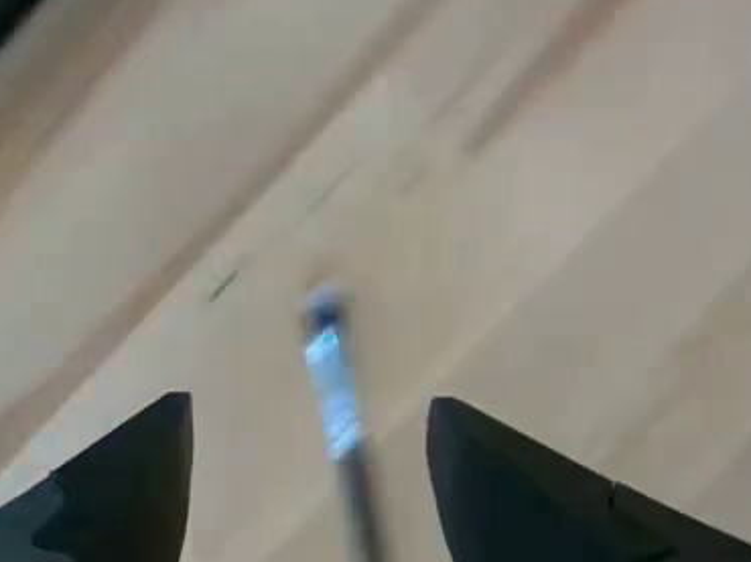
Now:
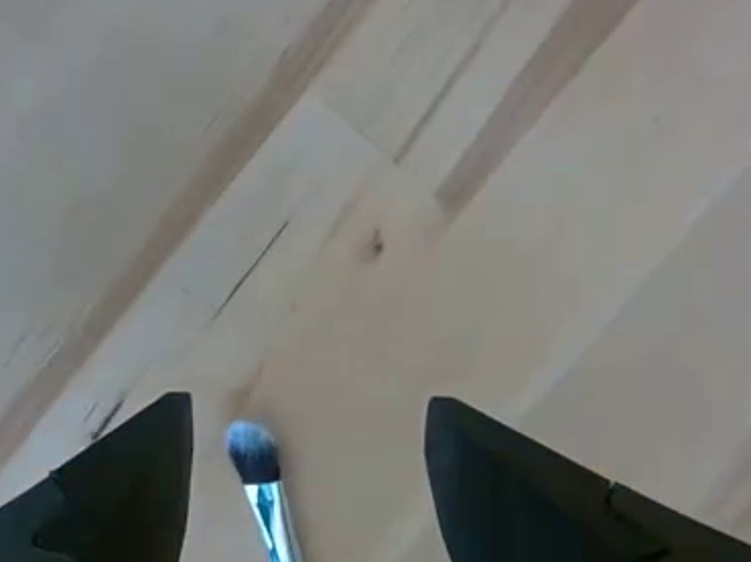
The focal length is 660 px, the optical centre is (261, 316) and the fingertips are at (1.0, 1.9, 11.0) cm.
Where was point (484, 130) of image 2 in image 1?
[499, 101]
